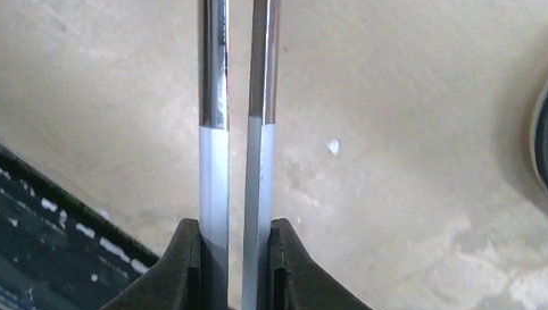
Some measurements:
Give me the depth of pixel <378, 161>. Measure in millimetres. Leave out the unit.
216
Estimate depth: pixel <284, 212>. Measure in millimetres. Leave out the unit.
226
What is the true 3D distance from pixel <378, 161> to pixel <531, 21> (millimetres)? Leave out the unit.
79
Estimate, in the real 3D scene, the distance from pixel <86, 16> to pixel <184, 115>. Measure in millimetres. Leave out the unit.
55
